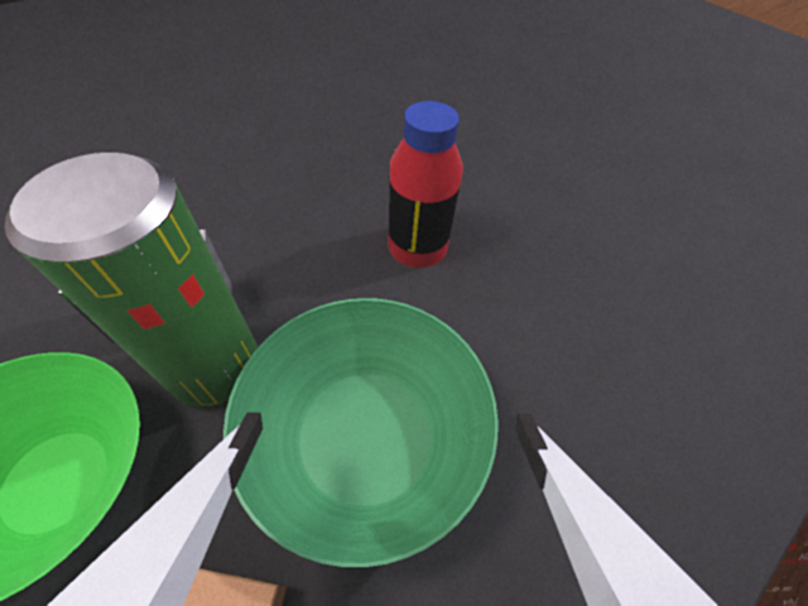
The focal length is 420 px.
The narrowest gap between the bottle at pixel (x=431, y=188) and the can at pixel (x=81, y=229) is 11.3 cm.
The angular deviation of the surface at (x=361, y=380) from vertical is 88 degrees.
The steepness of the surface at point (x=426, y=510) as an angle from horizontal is 53 degrees.
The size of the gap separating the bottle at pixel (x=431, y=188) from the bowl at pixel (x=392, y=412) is 6.3 cm.
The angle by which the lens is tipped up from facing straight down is 35 degrees.
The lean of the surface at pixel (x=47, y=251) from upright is 45 degrees.
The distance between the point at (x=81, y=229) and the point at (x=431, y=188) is 16.8 cm.
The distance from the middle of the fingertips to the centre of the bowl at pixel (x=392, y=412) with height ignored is 1.9 cm.
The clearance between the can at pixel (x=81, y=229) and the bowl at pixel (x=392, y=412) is 1.1 cm.
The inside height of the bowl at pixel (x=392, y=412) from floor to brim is 4.0 cm.
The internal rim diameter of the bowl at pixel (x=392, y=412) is 12.3 cm.
